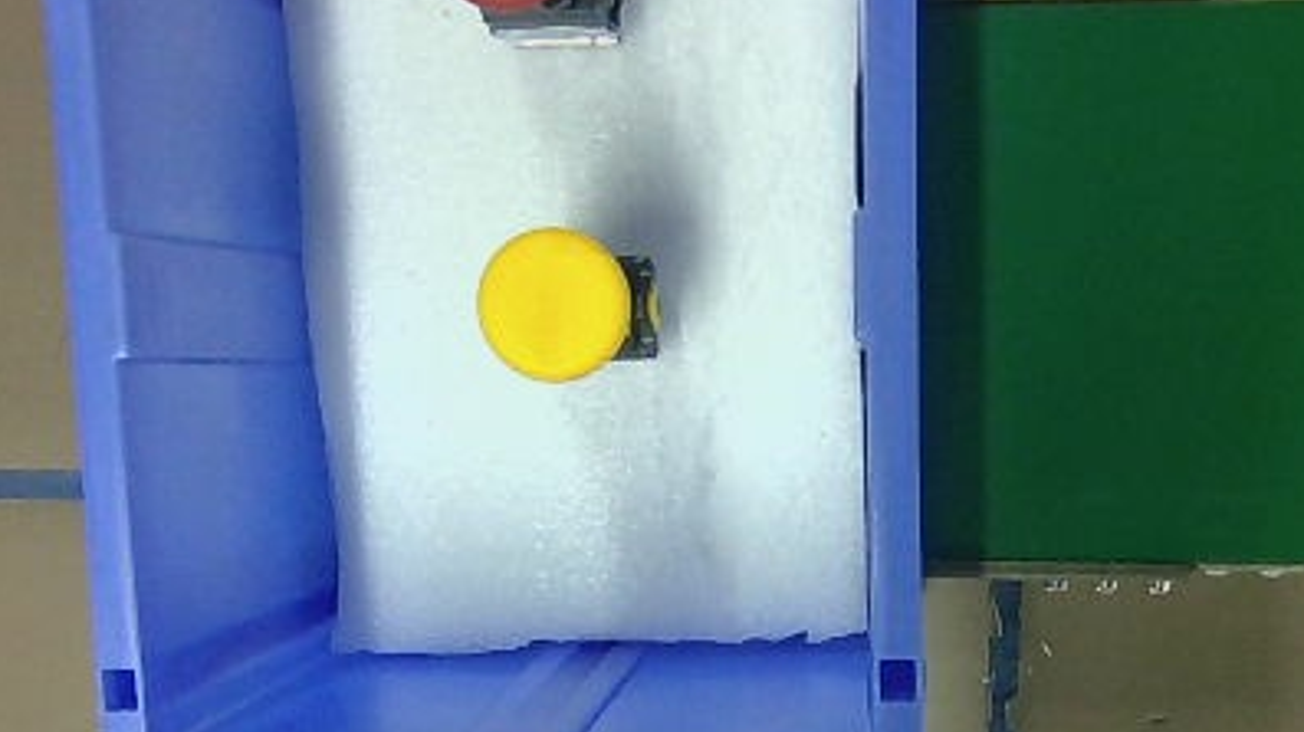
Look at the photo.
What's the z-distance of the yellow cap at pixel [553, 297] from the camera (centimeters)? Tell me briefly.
Roughly 37.9 cm.
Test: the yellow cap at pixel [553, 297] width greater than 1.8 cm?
yes
